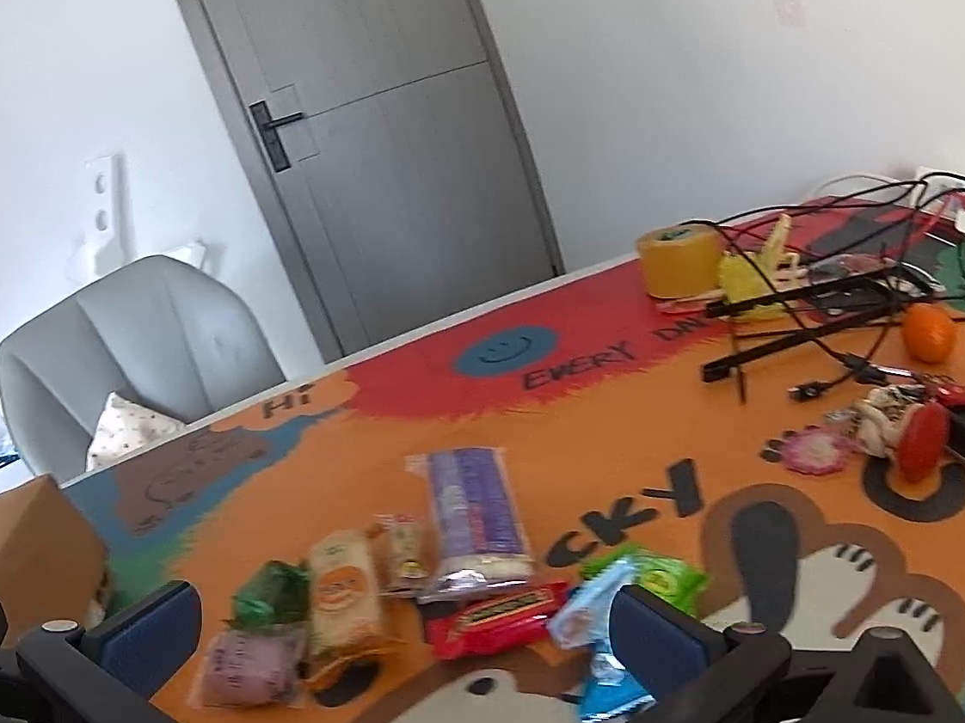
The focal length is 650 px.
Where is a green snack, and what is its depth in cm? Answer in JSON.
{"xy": [275, 597], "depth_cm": 32.9}
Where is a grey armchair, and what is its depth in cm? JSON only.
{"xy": [156, 333], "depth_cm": 106.1}
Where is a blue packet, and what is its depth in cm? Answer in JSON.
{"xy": [609, 691], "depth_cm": 23.1}
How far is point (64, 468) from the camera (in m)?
0.904
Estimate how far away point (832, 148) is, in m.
0.674
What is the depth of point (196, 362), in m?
1.091
